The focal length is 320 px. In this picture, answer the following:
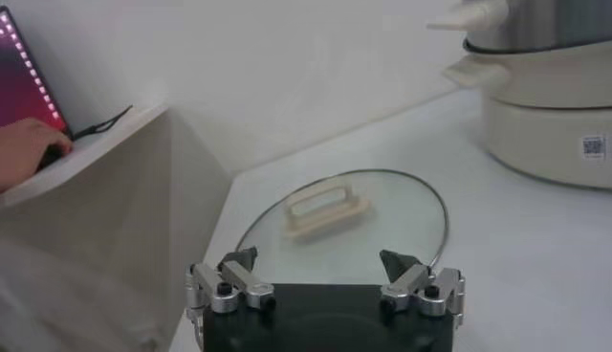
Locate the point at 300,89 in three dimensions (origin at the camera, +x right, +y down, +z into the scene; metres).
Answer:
(-0.013, -0.177, 0.633)

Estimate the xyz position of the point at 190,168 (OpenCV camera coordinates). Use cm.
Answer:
(-26.3, -1.9, 70.8)

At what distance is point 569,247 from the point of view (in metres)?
0.270

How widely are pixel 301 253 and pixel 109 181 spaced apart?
554 millimetres

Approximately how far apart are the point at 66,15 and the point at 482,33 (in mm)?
677

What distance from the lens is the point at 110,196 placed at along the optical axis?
73.0cm

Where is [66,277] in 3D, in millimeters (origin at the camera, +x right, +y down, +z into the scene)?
(-648, 269, 837)

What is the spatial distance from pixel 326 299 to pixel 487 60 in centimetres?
30.5

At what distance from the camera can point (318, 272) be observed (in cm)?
35.5

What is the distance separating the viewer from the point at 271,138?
68.0 cm

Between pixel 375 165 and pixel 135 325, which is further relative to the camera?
pixel 135 325

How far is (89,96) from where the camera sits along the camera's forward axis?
2.059 ft

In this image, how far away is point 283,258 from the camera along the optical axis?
1.297 feet

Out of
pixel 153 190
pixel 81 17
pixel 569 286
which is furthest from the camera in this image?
pixel 153 190

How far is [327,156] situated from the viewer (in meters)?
0.605

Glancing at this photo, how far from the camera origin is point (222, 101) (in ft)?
2.102

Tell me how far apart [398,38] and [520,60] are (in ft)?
1.131

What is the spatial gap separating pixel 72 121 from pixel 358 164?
59.6 cm

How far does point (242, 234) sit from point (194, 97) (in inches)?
12.62

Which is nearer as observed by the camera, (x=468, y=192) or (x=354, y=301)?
(x=354, y=301)

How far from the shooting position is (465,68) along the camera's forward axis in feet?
1.150

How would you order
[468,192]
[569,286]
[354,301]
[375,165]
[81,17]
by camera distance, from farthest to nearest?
1. [81,17]
2. [375,165]
3. [468,192]
4. [569,286]
5. [354,301]

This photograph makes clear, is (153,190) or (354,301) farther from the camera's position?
(153,190)
